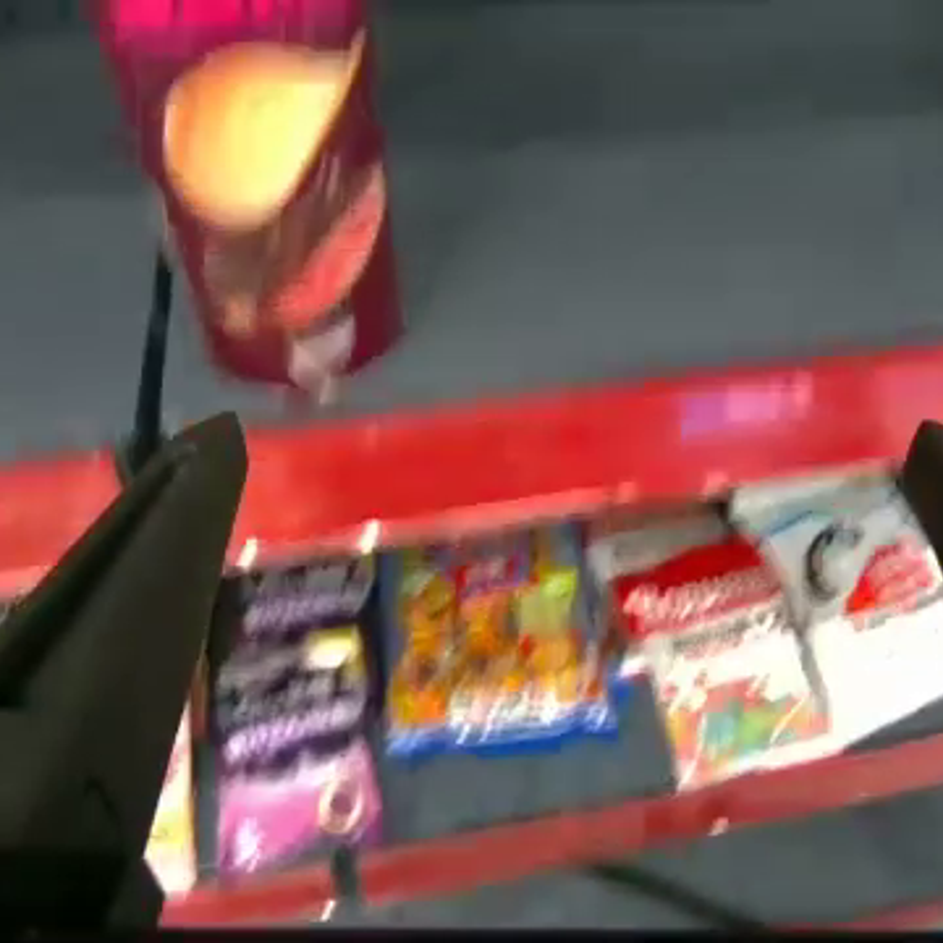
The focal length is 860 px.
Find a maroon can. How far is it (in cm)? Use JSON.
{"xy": [242, 69], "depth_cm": 19.0}
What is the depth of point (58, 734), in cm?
7.5
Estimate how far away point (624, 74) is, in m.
0.405
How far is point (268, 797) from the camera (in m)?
0.575
